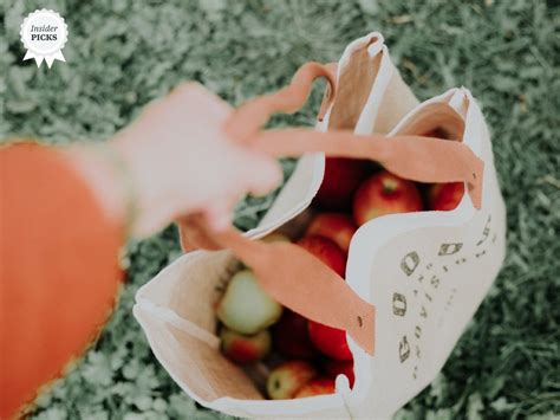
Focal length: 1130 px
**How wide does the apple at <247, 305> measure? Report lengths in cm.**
6.3 centimeters

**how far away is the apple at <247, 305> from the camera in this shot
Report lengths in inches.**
49.2 inches

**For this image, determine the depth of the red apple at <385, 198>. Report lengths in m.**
1.268 meters

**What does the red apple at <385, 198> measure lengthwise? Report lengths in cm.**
7.4 centimeters

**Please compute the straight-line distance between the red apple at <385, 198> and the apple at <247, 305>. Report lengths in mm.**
196 millimeters

